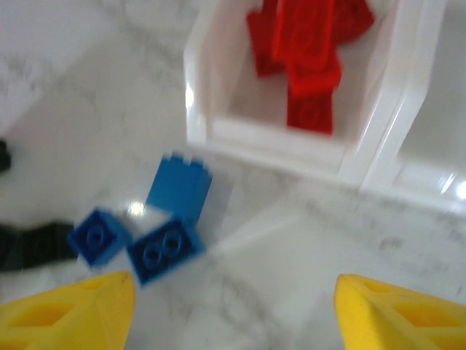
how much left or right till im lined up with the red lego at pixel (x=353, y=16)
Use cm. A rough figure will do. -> Right by 9 centimetres
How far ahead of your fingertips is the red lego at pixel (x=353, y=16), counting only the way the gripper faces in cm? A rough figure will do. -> 18 centimetres
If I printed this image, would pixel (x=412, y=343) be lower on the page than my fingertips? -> Yes
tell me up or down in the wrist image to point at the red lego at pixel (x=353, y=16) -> Up
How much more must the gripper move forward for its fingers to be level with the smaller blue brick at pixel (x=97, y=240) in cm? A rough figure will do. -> 10 centimetres
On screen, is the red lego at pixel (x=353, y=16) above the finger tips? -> Yes
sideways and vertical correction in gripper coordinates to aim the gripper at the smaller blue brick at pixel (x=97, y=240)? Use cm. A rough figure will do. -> Left by 10 centimetres, down by 6 centimetres
